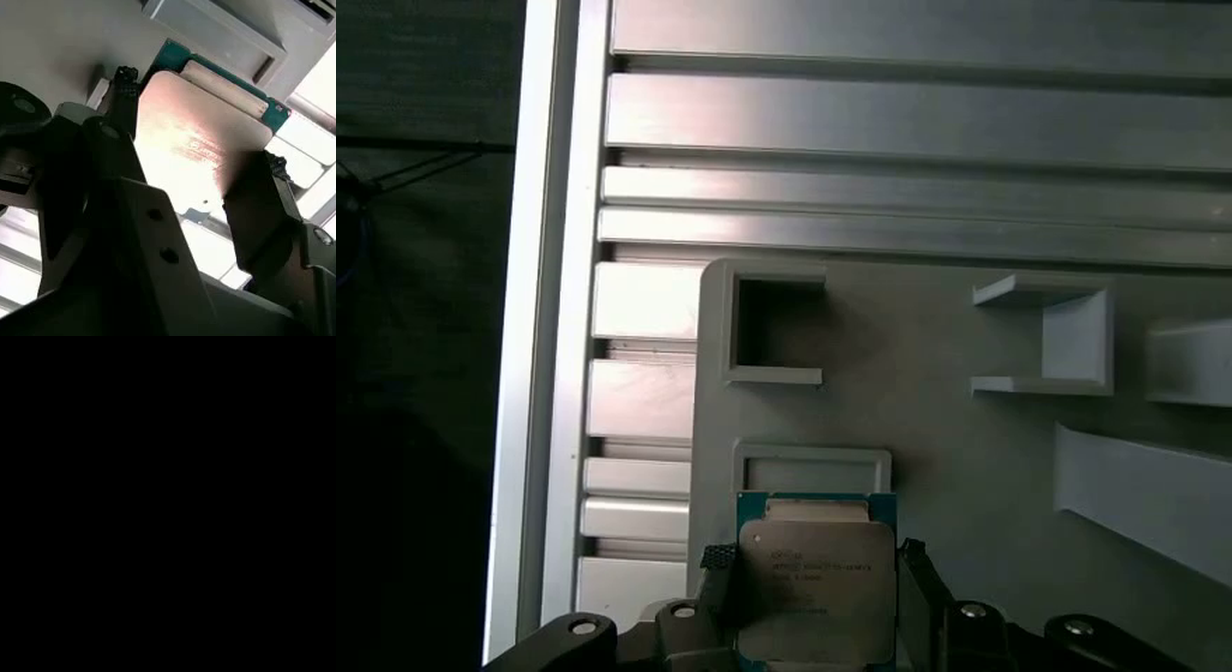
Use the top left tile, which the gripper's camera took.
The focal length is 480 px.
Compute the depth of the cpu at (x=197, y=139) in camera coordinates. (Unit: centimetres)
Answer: 14.4
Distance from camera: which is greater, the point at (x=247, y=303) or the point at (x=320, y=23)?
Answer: point at (x=320, y=23)
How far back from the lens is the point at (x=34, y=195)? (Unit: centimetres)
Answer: 10.7
